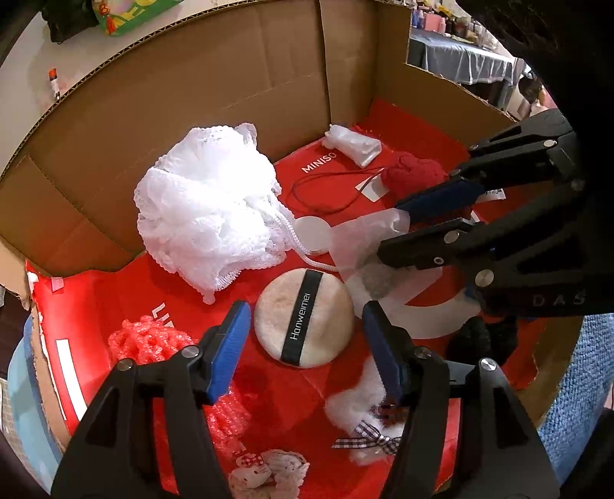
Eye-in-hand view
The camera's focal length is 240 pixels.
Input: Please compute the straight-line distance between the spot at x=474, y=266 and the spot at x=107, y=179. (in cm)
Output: 19.5 cm
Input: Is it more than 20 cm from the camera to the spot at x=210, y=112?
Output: nope
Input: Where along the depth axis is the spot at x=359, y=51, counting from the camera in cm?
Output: 15.0 cm
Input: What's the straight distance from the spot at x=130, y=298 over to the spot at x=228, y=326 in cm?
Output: 11.2 cm
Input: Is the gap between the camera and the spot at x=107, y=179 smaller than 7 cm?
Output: nope
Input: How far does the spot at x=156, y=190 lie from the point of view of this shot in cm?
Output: 9.6 cm
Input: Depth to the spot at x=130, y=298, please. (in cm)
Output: 14.2 cm
